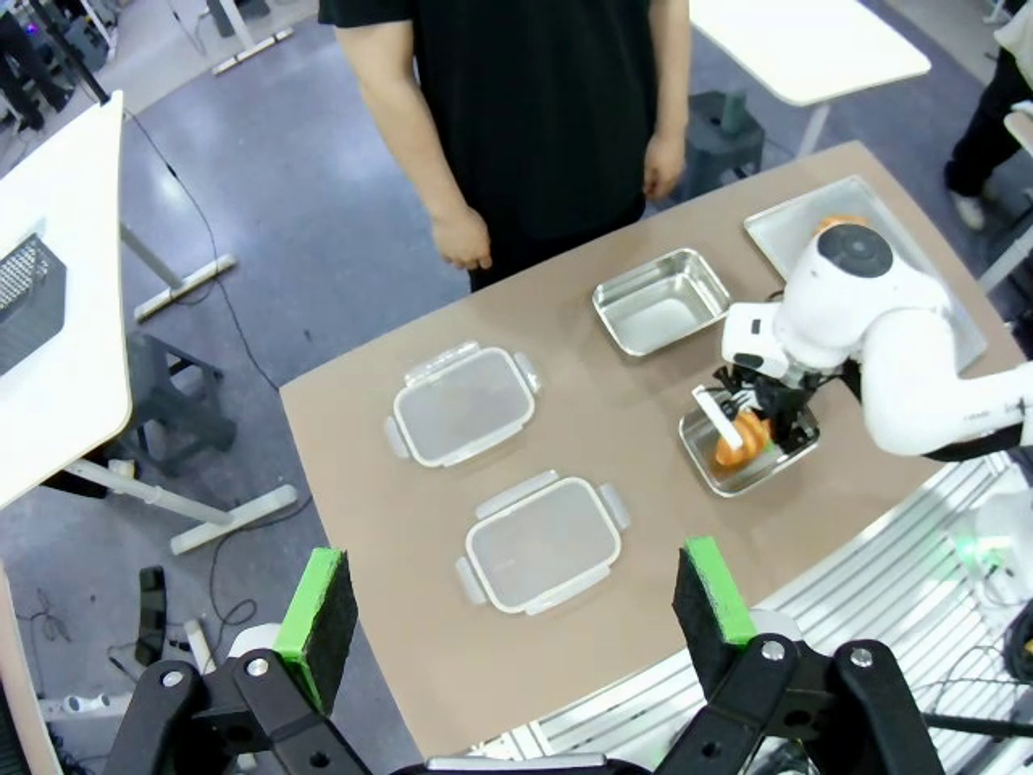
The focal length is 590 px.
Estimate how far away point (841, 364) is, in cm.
53.6
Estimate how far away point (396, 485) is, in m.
0.804
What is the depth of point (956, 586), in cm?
78.7
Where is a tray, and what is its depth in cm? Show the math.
Location: (672, 297)
Edges: (607, 327), (717, 276)
Span in the image = sqrt((717 - 607)^2 + (327 - 276)^2) = 121 px
True span ≈ 18.4 cm
Depth = focal length * true span / span in the image = 590 * 18.4 / 121 = 89.7 cm
